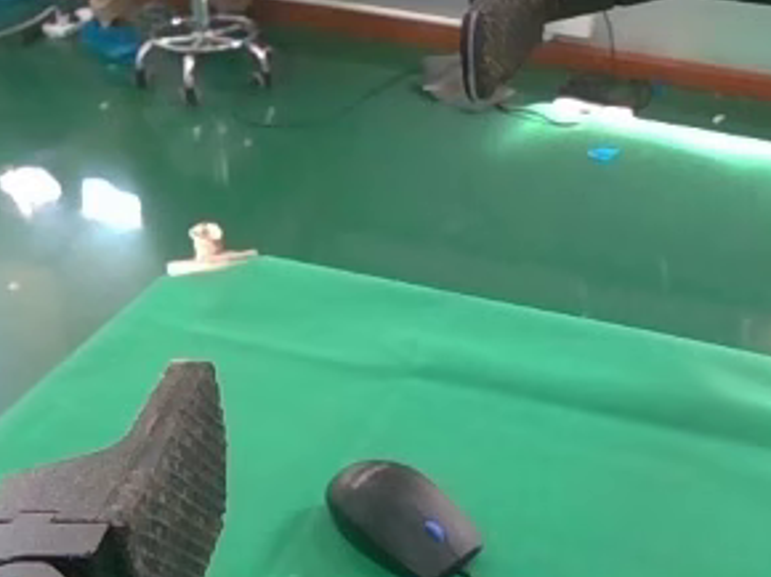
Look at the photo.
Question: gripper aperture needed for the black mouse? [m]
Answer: 0.059

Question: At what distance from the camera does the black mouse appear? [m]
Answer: 0.679

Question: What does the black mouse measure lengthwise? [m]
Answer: 0.098

